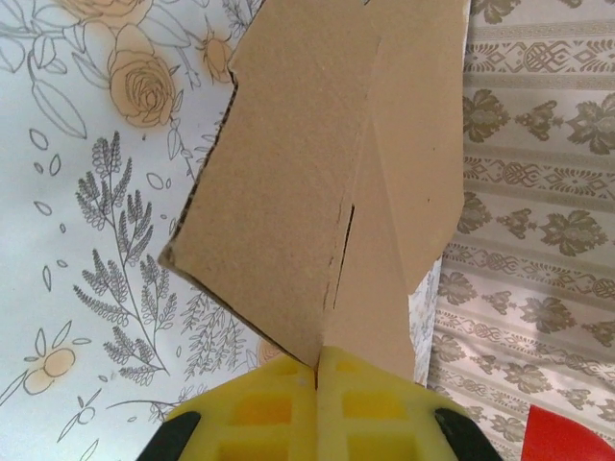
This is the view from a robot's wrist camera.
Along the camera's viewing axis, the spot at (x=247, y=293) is seven centimetres out.
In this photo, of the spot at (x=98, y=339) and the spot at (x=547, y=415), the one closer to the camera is the spot at (x=98, y=339).
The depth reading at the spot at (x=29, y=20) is eleven centimetres.
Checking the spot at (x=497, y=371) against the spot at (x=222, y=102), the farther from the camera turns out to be the spot at (x=497, y=371).
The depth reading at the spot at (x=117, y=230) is fourteen centimetres.
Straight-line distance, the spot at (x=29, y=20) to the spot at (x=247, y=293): ten centimetres.
